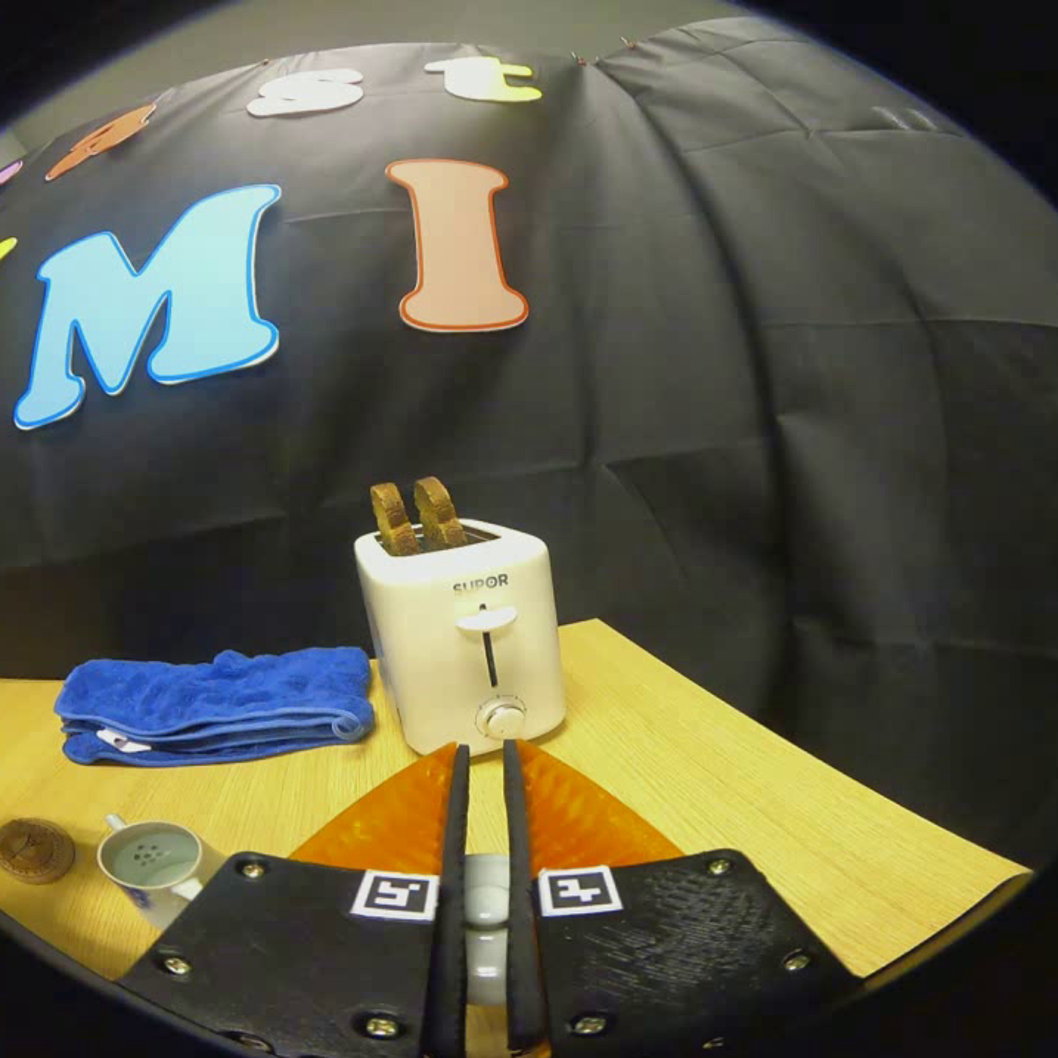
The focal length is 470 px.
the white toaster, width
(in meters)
0.11 m
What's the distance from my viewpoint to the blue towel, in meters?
0.31 m
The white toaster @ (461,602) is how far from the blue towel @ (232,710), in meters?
0.22 m
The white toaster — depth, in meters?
0.26 m
